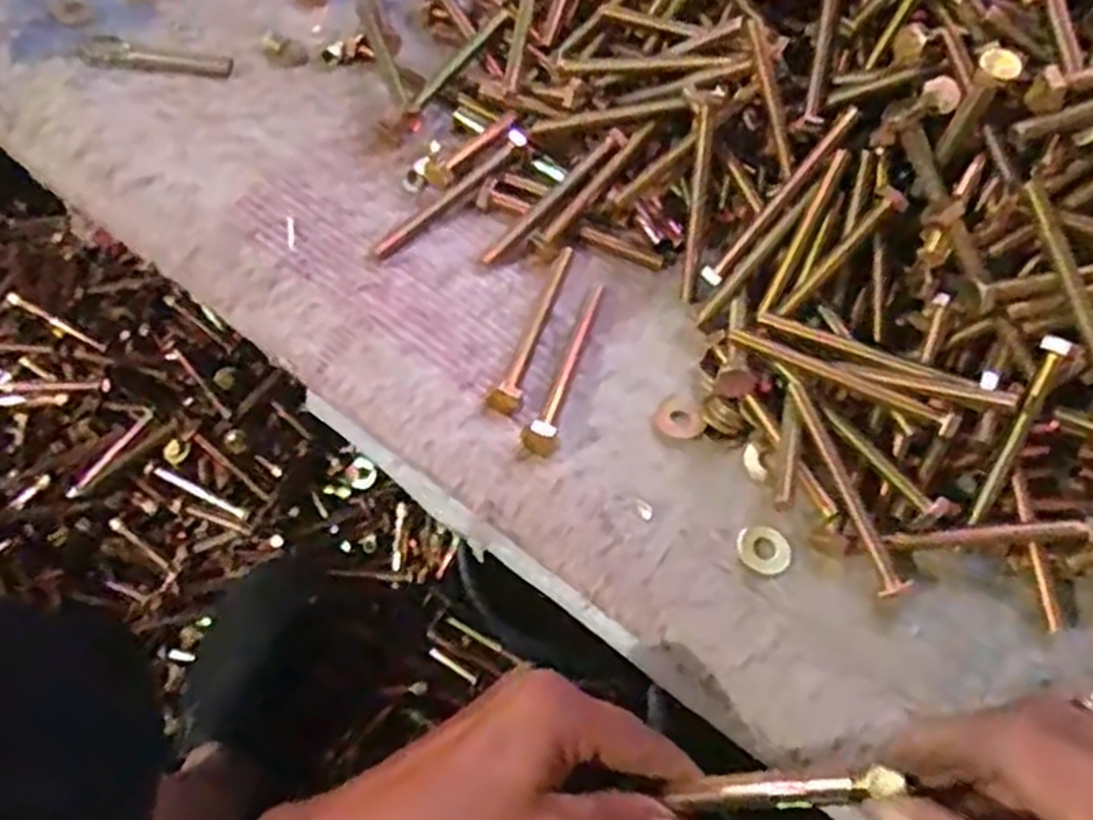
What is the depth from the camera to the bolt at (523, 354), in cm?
43.0
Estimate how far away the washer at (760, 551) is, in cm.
39.2
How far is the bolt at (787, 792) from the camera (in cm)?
30.2
